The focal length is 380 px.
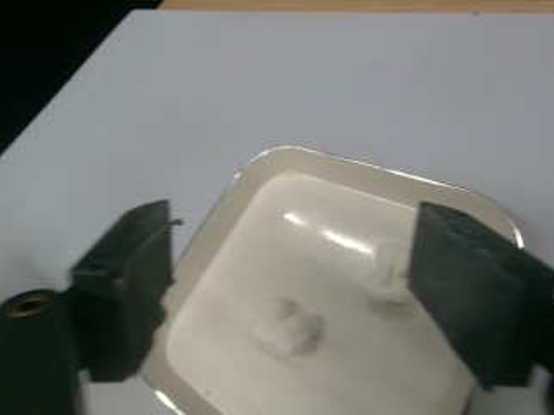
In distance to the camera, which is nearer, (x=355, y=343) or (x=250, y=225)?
(x=355, y=343)

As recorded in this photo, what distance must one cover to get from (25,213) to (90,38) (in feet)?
1.337

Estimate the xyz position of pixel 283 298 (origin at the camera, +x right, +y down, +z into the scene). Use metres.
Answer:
(0.003, 0.047, 0.194)

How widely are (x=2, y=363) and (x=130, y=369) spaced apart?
0.086 feet

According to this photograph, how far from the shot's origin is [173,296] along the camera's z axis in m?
0.210

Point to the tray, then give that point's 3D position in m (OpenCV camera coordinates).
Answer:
(373, 170), at (0.049, -0.019, 0.198)

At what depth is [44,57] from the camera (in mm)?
595

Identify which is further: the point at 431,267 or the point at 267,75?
the point at 267,75

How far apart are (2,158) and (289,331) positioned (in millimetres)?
396

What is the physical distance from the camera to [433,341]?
0.162m

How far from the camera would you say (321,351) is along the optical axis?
17.6 cm

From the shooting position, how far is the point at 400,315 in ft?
0.564

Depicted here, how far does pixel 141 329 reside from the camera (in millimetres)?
76

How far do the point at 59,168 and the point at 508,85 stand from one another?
358 millimetres

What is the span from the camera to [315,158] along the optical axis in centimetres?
21.7

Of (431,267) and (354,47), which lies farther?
(354,47)

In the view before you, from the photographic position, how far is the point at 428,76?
24.0 centimetres

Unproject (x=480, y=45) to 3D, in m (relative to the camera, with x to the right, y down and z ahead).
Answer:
(0.125, -0.100, 0.238)
